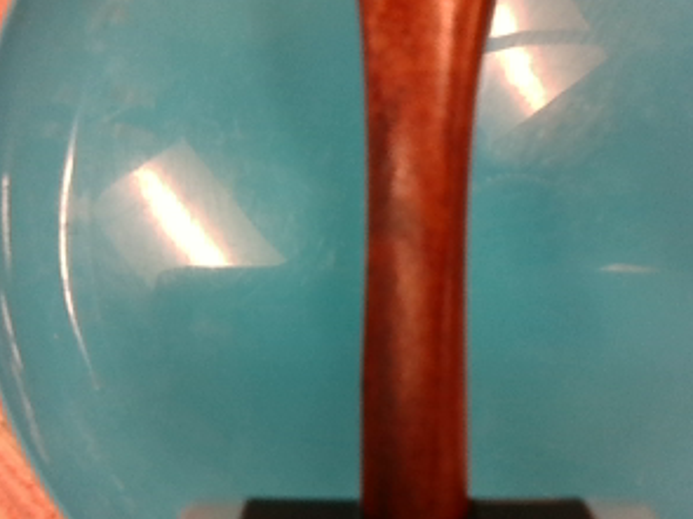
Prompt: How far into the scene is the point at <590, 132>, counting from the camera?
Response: roughly 13.1 centimetres

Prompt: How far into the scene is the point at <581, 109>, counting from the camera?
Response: roughly 13.0 centimetres

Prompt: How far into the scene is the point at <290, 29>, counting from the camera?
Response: roughly 13.1 centimetres

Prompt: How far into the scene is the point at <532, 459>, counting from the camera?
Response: roughly 13.6 centimetres

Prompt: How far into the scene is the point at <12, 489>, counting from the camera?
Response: roughly 14.2 centimetres

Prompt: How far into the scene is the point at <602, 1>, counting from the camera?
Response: roughly 12.8 centimetres

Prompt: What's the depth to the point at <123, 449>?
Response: roughly 13.8 centimetres

